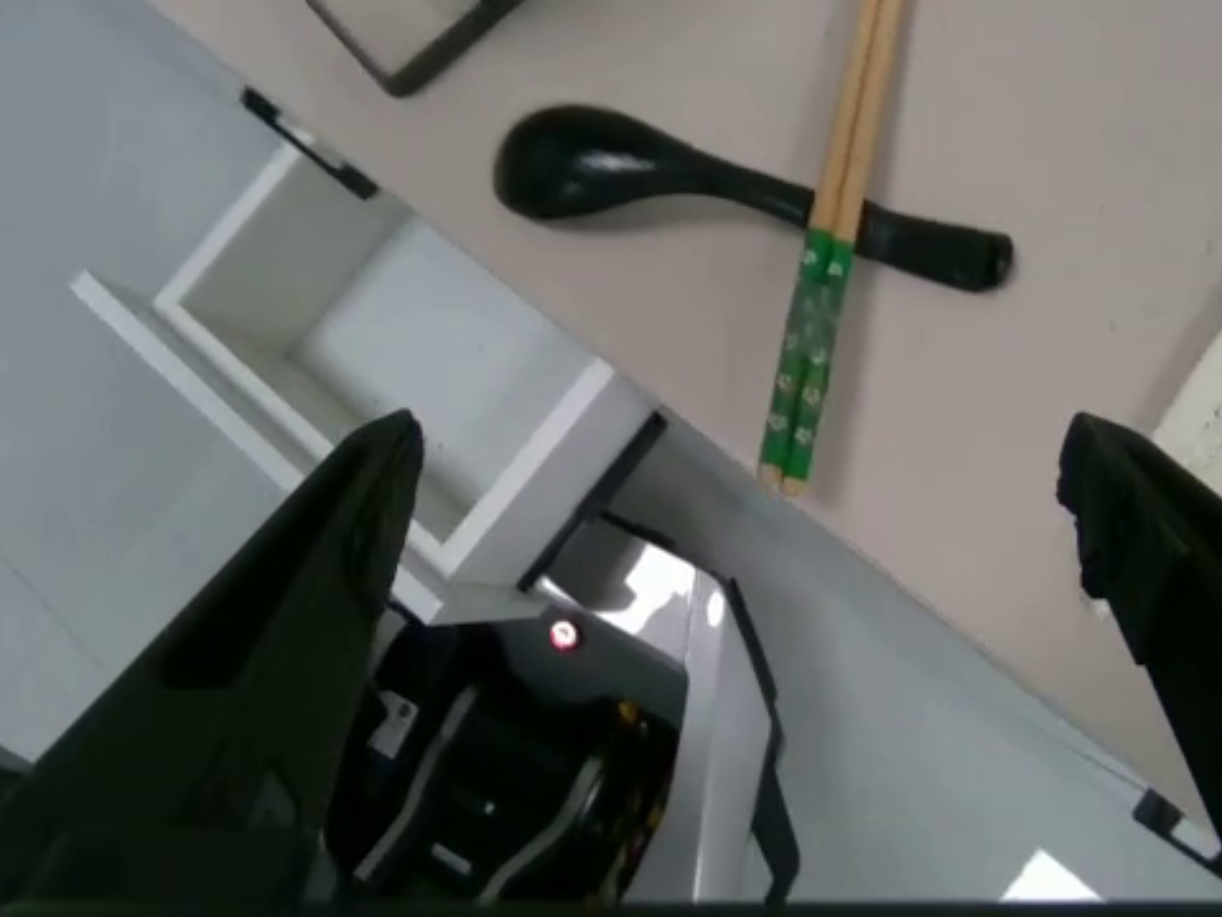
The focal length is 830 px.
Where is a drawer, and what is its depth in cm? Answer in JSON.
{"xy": [327, 319], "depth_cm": 74.8}
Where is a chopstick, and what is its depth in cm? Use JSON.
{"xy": [826, 205], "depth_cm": 23.9}
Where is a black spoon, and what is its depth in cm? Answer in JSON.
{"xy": [586, 161], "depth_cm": 24.7}
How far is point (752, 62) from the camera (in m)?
0.27
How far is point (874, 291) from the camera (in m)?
0.25
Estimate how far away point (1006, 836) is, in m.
0.91
